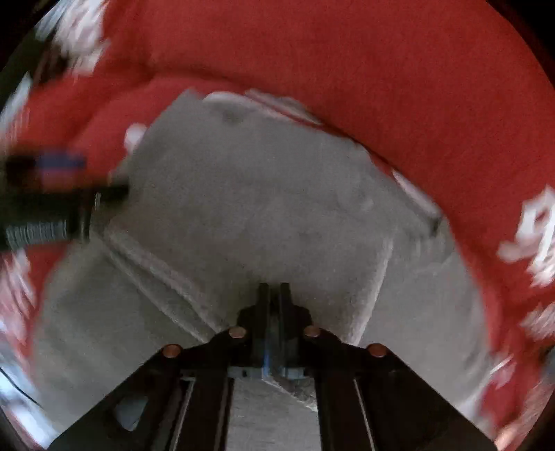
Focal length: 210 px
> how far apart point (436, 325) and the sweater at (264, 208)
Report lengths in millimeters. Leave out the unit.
180
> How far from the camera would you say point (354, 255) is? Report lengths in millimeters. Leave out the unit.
137
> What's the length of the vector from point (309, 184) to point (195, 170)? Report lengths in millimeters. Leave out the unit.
84
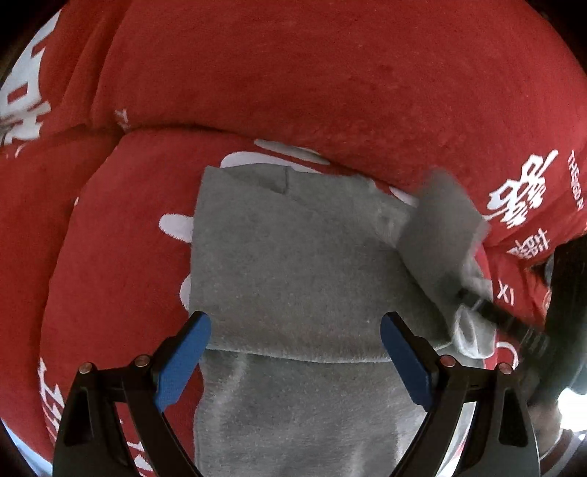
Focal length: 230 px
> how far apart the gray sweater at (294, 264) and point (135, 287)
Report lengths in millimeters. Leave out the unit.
141
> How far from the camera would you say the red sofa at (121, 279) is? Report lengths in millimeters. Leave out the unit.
157
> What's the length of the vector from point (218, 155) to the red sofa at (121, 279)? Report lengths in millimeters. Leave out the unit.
161
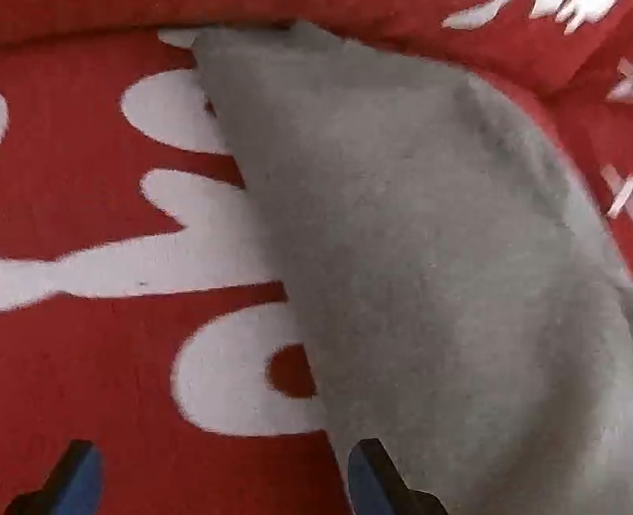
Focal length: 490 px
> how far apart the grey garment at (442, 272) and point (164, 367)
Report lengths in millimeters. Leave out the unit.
122
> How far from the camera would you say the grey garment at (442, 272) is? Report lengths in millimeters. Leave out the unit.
201
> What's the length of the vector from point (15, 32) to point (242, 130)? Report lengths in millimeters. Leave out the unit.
125
